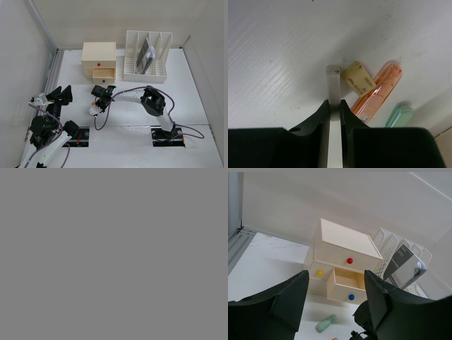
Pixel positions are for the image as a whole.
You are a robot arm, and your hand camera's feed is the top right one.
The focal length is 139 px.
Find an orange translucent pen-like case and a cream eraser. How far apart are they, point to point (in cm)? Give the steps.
Orange translucent pen-like case: pixel (382, 87), depth ~ 14.9 cm
Cream eraser: pixel (359, 79), depth ~ 13.6 cm
Offset in the image plane ~ 2.8 cm
Depth offset = 14.9 - 13.6 = 1.3 cm
Distance = sqrt(offset in the image plane**2 + depth offset**2) = sqrt(2.8**2 + 1.3**2) = 3.1 cm
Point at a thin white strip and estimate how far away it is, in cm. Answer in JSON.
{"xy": [333, 77], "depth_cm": 12.0}
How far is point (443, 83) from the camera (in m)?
0.19
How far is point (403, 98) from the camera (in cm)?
18.3
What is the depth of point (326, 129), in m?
0.10
